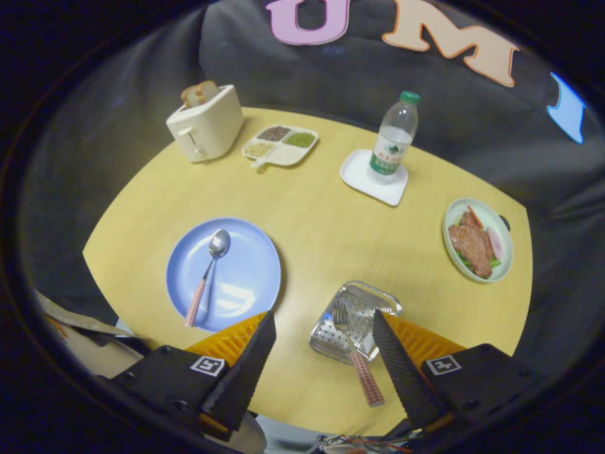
3D distance between the blue plate at column 241, row 265 and the fork at column 357, row 359: 24.2 cm
the white tray at column 363, row 180 camera depth: 42.3 cm
the blue plate at column 241, row 265 z distance from camera: 33.1 cm
the fork at column 357, row 359 camera depth: 17.5 cm
camera-to-spoon at column 208, row 272 distance: 30.9 cm
camera proximity the toaster at column 207, row 123 vs the surface at column 382, row 386: the surface at column 382, row 386
